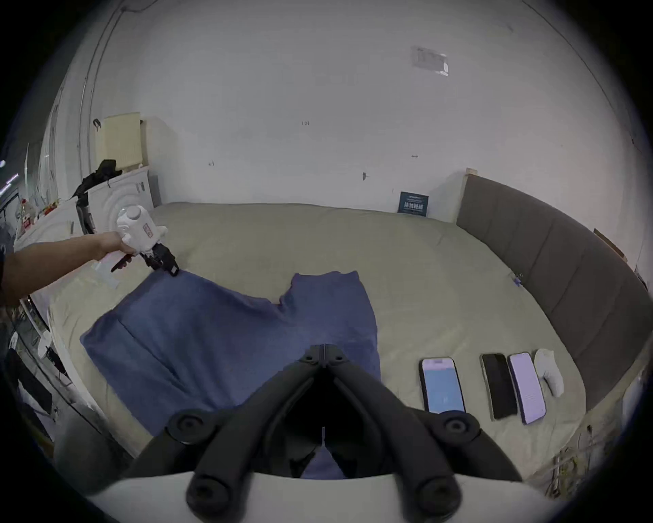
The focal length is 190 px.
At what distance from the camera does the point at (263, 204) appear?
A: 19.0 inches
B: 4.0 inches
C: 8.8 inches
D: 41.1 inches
D

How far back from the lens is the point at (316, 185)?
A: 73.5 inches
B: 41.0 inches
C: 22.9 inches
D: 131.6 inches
B

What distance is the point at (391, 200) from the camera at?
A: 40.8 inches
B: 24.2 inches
A

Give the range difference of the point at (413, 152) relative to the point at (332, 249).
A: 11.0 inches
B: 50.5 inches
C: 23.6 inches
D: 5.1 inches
A

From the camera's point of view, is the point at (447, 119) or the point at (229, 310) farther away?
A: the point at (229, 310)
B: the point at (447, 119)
B

